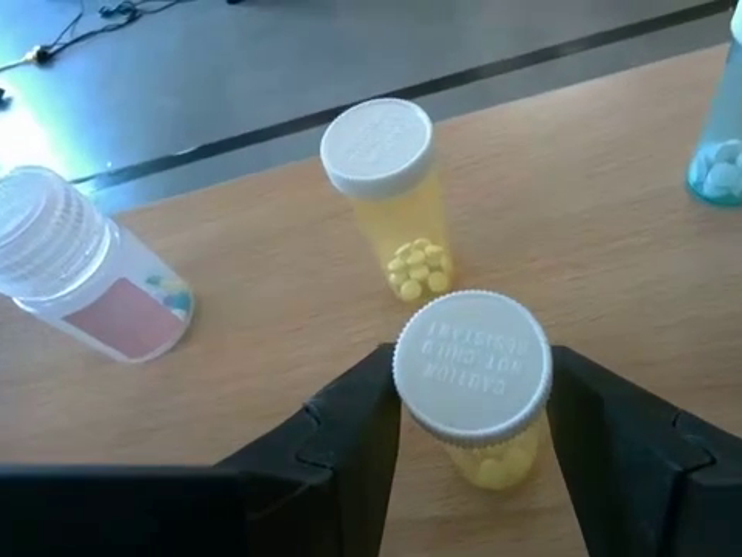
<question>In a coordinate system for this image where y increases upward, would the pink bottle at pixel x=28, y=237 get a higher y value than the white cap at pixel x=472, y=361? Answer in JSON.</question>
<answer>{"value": "yes"}</answer>
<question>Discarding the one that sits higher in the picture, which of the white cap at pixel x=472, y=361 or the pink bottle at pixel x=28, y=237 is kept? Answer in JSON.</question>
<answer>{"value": "the white cap"}</answer>
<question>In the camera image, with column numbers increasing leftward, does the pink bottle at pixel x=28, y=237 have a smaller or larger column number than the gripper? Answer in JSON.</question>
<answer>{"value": "larger"}</answer>
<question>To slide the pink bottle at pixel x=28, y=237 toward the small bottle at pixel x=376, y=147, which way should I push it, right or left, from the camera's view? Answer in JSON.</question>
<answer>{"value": "right"}</answer>
